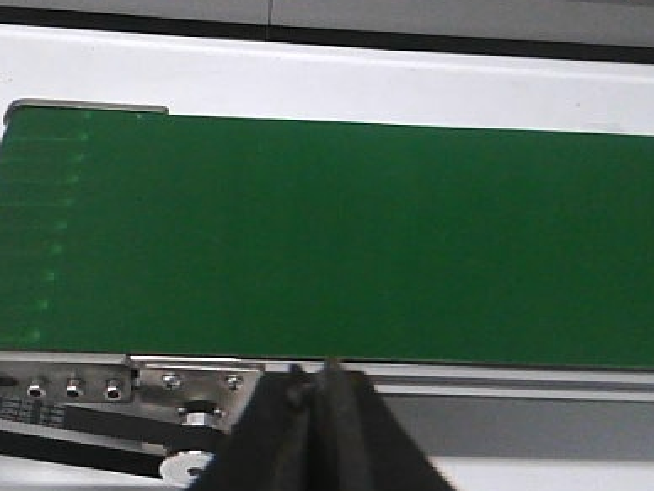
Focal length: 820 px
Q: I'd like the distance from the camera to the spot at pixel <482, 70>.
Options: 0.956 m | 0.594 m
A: 0.594 m
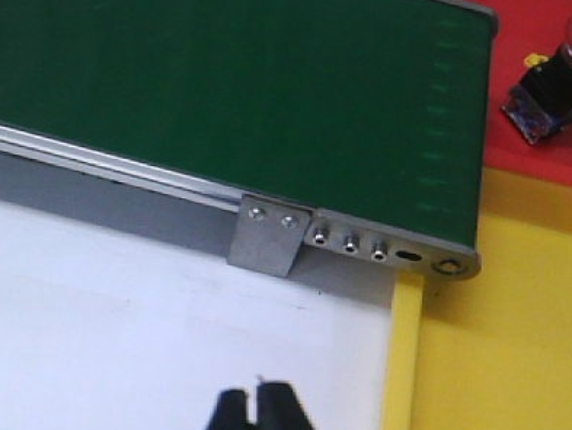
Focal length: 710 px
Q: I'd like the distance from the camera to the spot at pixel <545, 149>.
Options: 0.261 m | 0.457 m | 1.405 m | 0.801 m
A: 0.457 m
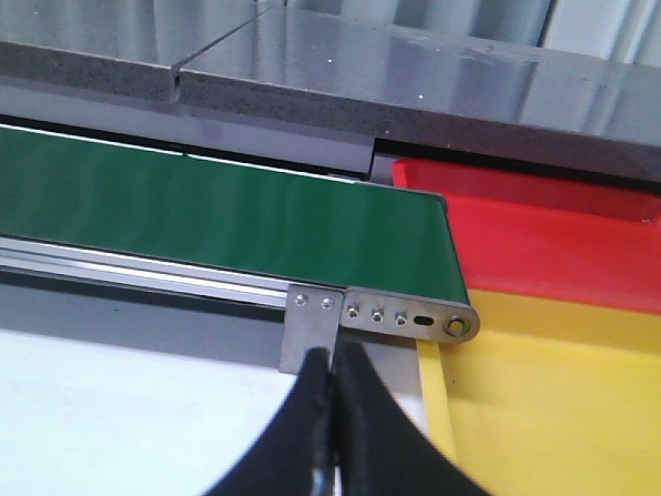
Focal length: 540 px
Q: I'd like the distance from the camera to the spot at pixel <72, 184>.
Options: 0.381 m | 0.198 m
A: 0.381 m
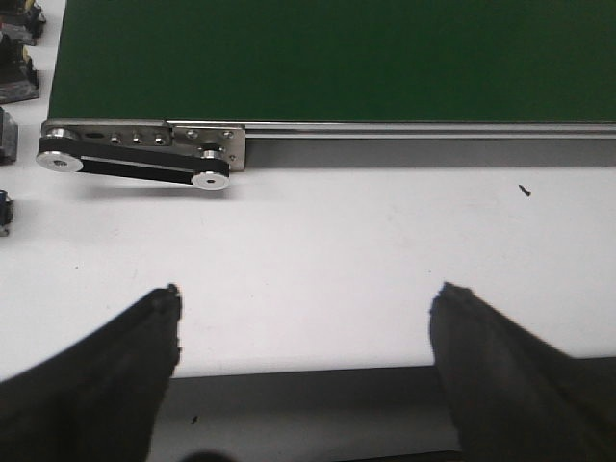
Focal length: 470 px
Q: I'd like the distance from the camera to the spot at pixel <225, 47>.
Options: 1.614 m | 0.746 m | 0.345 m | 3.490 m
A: 0.345 m
